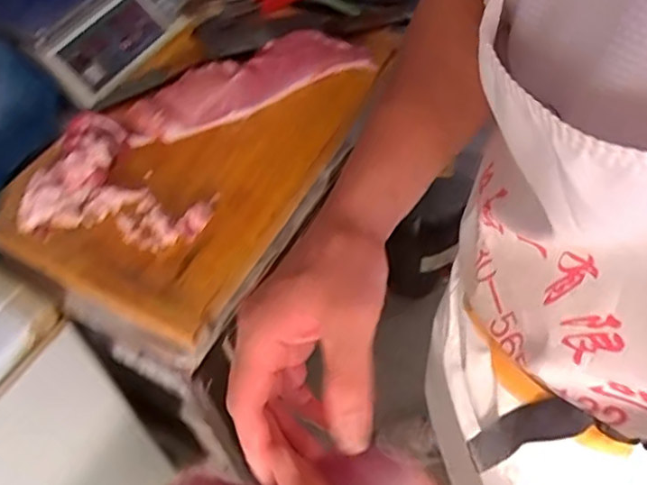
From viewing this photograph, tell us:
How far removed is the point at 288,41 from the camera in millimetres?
915

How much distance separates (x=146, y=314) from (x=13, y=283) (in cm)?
19.0

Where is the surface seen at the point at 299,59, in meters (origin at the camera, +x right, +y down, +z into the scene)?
(-0.037, -0.275, 0.911)

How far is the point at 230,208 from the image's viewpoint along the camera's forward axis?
0.777 meters

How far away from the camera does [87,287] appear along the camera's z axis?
71.7cm

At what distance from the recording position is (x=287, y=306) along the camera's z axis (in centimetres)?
34.3

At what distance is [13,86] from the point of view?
881 mm

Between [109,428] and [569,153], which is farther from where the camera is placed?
[109,428]

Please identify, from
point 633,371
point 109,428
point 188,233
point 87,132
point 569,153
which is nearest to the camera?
point 569,153

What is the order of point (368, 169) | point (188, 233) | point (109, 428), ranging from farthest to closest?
point (109, 428) → point (188, 233) → point (368, 169)

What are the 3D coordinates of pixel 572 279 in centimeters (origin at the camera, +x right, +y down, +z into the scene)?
(14.5, 2.2, 36.0)

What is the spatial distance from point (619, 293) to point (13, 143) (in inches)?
32.34

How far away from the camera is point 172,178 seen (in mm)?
823

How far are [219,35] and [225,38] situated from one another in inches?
0.45

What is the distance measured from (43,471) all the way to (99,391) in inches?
5.29

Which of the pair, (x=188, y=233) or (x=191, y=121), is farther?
(x=191, y=121)

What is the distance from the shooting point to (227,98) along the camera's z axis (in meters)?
0.875

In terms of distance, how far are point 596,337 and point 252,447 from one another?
205 millimetres

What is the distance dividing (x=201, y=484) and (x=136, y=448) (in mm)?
822

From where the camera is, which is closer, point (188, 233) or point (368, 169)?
point (368, 169)

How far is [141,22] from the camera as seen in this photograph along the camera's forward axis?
1.062 m

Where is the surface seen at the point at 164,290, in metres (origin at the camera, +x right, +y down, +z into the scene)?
(-0.187, 0.057, 0.707)

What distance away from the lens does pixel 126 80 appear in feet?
3.249
